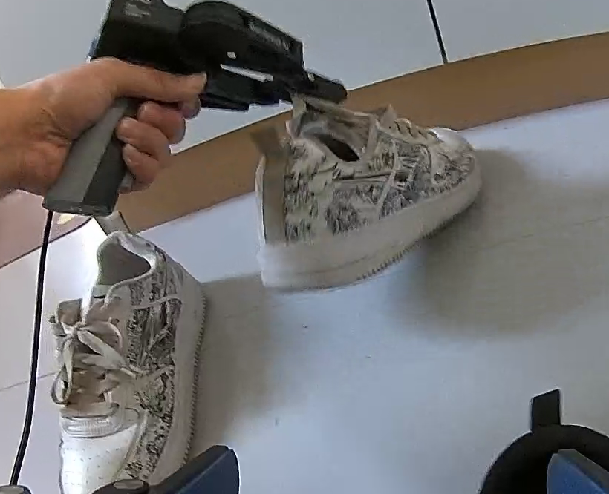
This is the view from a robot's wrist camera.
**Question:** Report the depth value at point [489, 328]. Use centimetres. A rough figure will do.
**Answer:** 40 centimetres

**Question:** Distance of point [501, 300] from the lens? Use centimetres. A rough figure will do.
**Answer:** 42 centimetres

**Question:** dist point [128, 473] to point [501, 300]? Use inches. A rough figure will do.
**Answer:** 13 inches

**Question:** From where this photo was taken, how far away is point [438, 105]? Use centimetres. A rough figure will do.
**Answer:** 61 centimetres

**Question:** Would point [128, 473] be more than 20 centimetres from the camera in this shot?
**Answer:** yes

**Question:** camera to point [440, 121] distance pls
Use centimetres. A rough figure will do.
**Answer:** 63 centimetres

